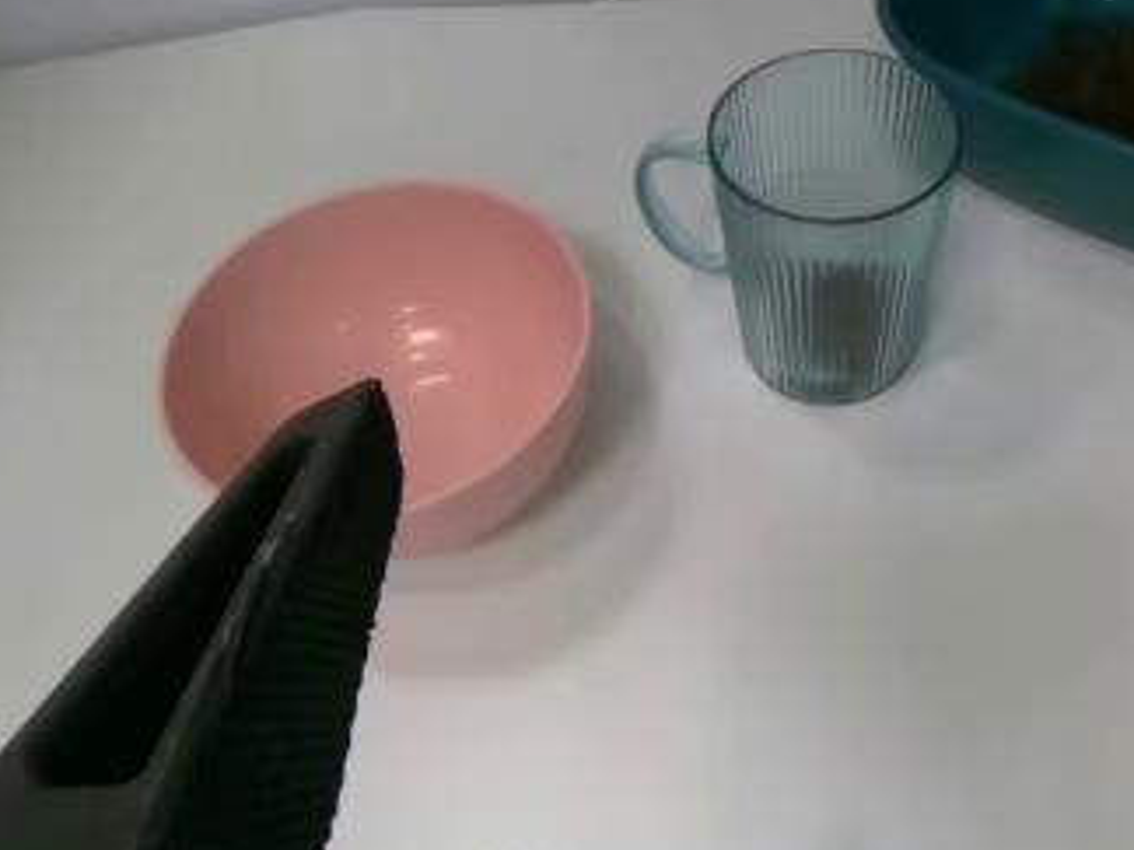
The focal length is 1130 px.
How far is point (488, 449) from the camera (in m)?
0.432
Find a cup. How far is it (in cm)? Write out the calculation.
Pixel: (827, 145)
Edges: (737, 81), (923, 334)
Size in the image = √((923 - 737)² + (334 - 81)²) = 314 px
Actual size ≈ 11.1 cm
Depth = focal length × actual size / size in the image = 1130 × 11.1 / 314 = 39.9 cm
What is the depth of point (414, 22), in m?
0.592
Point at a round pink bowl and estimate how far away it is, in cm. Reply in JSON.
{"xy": [414, 288], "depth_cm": 44.9}
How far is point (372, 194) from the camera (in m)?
0.425
